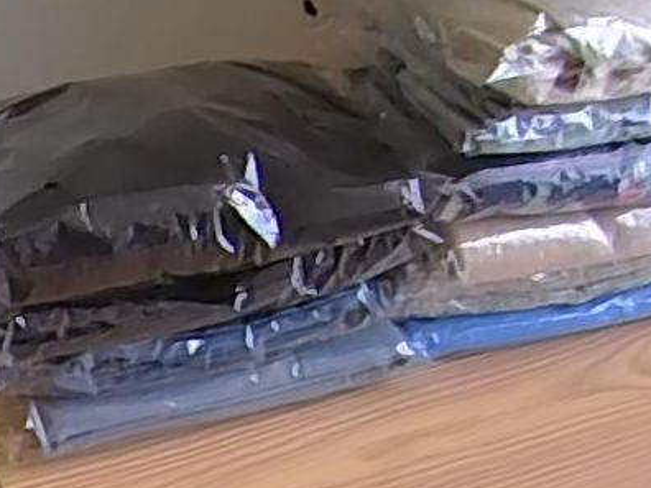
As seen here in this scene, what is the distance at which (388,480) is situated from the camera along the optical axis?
2.018 ft

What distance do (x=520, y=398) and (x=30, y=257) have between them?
0.35m

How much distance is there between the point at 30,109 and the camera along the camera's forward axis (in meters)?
0.66

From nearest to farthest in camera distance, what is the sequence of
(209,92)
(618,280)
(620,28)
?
1. (620,28)
2. (209,92)
3. (618,280)

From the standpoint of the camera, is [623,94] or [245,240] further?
[623,94]

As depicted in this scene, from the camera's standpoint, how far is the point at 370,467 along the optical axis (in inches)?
24.47

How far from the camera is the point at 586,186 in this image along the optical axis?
2.155 ft

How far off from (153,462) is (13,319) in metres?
0.13

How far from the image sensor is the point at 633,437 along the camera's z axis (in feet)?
2.22

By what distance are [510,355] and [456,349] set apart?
44 millimetres

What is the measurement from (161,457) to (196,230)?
0.15 meters

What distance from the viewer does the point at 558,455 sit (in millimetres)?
655

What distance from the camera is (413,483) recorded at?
2.019ft

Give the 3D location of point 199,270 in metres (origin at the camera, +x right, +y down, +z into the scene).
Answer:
(-0.072, 0.015, 0.564)

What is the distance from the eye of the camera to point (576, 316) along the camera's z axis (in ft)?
2.46

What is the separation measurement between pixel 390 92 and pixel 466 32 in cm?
10.0

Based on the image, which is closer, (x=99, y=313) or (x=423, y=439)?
(x=99, y=313)

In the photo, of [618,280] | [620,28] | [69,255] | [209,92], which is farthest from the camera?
[618,280]

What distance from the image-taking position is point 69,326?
0.55 metres

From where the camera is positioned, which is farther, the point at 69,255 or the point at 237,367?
the point at 237,367

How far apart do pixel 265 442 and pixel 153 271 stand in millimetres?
146

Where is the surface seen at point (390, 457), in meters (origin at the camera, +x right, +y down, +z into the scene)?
(0.040, 0.134, 0.628)

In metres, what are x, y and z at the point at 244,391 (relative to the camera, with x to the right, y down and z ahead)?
(-0.052, 0.094, 0.630)
